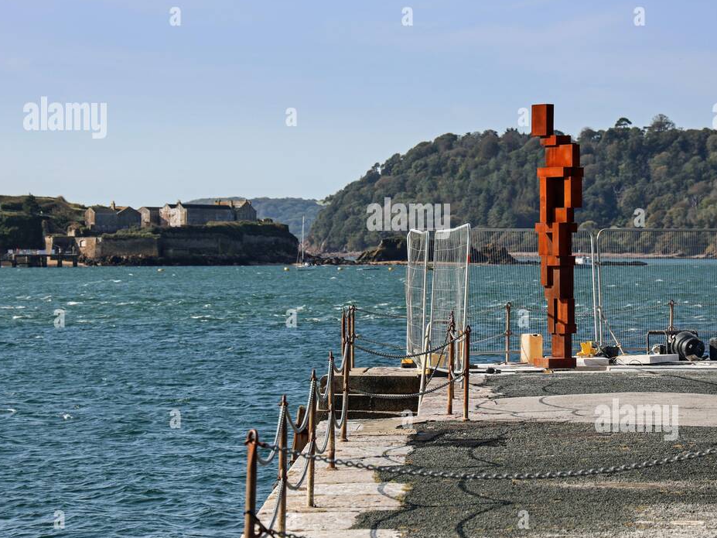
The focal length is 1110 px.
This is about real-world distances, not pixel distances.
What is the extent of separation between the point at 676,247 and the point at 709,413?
16.5 meters

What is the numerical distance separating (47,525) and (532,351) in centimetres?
1102

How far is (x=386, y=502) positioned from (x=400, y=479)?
44.6 inches

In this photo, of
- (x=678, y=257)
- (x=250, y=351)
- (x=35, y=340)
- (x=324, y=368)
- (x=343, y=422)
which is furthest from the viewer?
(x=35, y=340)

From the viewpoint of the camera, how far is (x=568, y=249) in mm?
23305

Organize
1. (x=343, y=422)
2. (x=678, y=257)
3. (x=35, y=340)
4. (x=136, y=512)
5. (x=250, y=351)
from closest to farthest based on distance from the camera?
(x=343, y=422) → (x=136, y=512) → (x=678, y=257) → (x=250, y=351) → (x=35, y=340)

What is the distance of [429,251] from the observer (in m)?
26.9

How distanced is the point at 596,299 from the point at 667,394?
5.92 m

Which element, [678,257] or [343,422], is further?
[678,257]

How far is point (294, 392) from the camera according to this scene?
36.5 meters

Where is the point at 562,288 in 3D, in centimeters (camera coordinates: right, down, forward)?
(431, 41, 2331)

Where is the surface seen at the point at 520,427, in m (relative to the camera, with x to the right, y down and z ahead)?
(2.32, 2.28, 15.90)

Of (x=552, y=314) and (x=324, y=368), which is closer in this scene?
(x=552, y=314)

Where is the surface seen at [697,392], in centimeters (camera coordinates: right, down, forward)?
(601, 220, 1950)

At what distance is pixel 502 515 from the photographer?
11.1m

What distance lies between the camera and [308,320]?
78.9 m

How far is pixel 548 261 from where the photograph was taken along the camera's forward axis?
23.5m

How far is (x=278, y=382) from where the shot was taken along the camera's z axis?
133 ft

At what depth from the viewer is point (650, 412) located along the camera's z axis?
17.0m

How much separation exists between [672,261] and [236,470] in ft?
71.4

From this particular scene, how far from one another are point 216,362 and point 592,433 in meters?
35.2

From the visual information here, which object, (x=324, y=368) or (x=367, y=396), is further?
(x=324, y=368)

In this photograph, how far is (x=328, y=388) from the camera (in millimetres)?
14413
